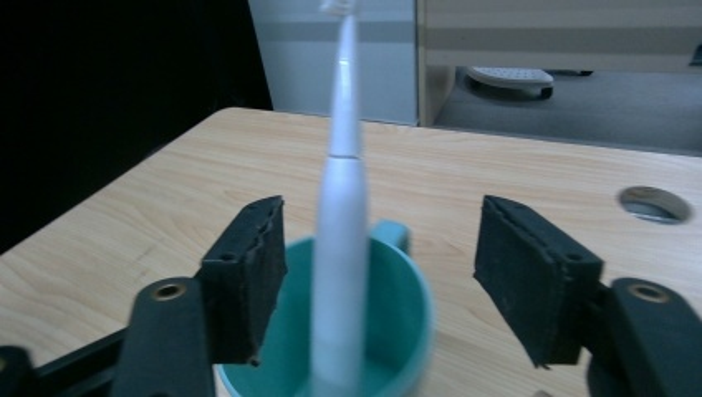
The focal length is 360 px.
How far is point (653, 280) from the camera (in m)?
0.245
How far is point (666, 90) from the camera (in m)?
1.627
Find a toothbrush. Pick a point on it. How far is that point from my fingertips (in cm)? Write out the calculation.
Where the fingertips would meet: pixel (378, 219), depth ≈ 11.2 cm
Toothbrush: pixel (343, 248), depth ≈ 15.1 cm
Forward = object depth - fingertip depth = 15.1 - 11.2 = 3.9 cm
Right of the fingertips ≈ -1.2 cm
Down from the fingertips ≈ 1.5 cm
Distance = sqrt(forward^2 + right^2 + down^2) = sqrt(3.9^2 + (-1.2)^2 + 1.5^2) = 4.3 cm
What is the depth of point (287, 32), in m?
1.405
